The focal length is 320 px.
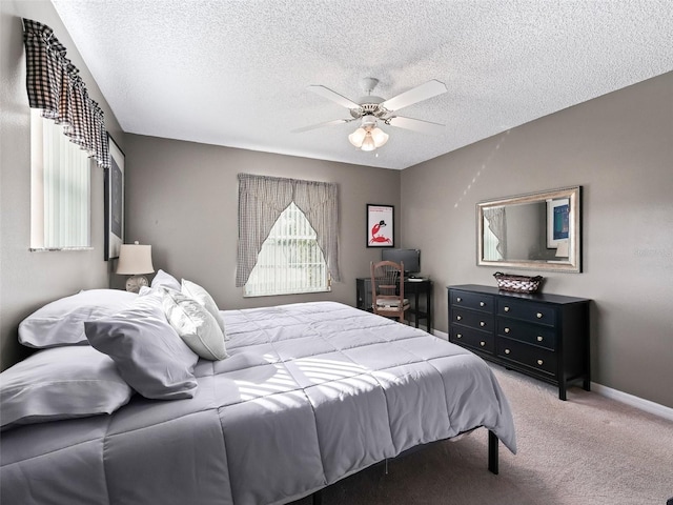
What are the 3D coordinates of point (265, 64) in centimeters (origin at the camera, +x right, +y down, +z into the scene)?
(-51, -136, 231)

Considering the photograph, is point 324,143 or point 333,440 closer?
point 333,440

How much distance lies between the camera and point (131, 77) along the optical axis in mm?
2482

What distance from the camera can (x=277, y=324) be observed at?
2512 mm

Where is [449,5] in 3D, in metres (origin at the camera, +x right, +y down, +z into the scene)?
(0.62, -1.36, 1.76)

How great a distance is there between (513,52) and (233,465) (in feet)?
9.29

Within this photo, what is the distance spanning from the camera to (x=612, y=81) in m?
2.58

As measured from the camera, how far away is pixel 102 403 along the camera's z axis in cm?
111

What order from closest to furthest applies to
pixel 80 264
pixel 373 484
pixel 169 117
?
pixel 373 484
pixel 80 264
pixel 169 117

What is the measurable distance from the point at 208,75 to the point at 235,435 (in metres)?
2.46

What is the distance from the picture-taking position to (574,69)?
2.40 meters

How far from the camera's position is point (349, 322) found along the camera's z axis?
2539mm

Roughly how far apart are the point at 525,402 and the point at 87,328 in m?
3.09

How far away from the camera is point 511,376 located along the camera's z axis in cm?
325

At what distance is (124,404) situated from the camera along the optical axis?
1.21m

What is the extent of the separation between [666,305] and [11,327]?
4.08m

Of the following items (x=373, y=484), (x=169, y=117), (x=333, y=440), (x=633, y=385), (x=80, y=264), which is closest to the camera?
(x=333, y=440)

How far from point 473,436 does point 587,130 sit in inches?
112

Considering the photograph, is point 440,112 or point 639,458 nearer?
point 639,458

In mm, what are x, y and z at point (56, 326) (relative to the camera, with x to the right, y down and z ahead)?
(-1245, 329, 1424)

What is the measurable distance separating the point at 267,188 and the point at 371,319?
257cm

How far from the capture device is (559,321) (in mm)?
2762

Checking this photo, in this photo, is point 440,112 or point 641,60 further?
point 440,112
